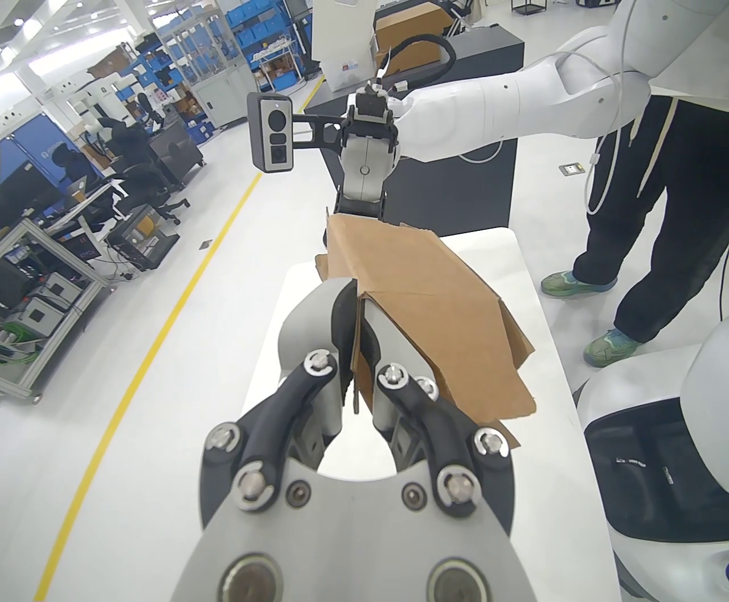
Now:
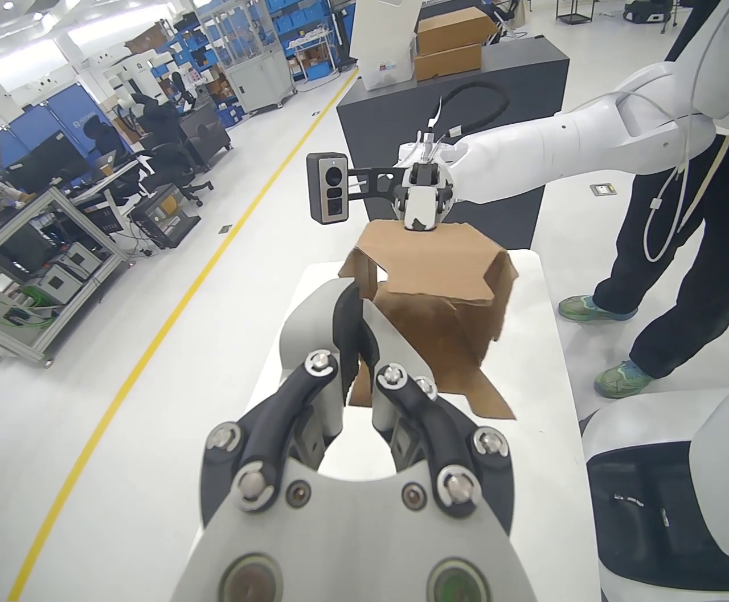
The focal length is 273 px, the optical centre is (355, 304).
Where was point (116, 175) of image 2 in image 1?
[89, 200]
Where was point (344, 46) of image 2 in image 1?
[308, 53]
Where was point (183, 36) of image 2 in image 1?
[146, 58]
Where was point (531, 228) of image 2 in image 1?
[506, 211]
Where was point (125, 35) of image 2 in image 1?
[87, 61]
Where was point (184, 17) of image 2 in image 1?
[145, 39]
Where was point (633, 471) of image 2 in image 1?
[631, 433]
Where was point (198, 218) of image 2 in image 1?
[177, 236]
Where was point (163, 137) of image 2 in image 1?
[134, 158]
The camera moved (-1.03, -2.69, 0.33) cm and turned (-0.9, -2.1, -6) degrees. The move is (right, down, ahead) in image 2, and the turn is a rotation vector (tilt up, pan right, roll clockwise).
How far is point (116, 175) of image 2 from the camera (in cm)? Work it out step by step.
In image 1: (89, 200)
Lens distortion: too large to triangulate
Estimated depth ≈ 218.9 cm
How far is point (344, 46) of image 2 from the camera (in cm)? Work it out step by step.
In image 1: (308, 53)
Lens distortion: too large to triangulate
Estimated depth ≈ 537.4 cm
